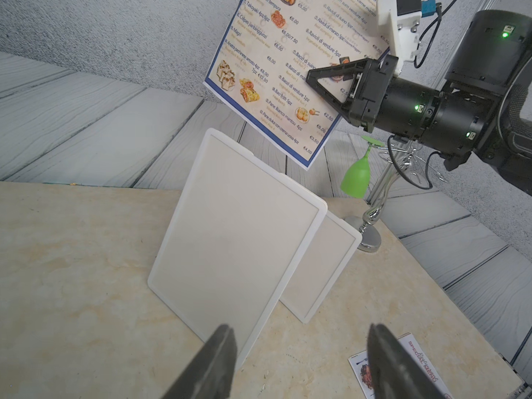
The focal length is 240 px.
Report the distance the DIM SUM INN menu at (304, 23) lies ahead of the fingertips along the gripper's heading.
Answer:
Moving straight along its axis, the tool tip reaches the level of the DIM SUM INN menu at (304, 23) after 11.6 inches.
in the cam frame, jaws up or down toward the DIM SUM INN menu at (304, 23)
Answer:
From the wrist cam's viewpoint, getting the tool on the DIM SUM INN menu at (304, 23) means going up.
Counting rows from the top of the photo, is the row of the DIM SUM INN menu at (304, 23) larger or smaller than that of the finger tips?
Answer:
The row number is smaller for the DIM SUM INN menu at (304, 23).
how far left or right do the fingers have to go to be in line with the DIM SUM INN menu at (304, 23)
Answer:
Seen from the wrist camera, the DIM SUM INN menu at (304, 23) is offset from the fingertips by 0.5 inches to the right.
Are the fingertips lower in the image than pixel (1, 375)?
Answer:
No.
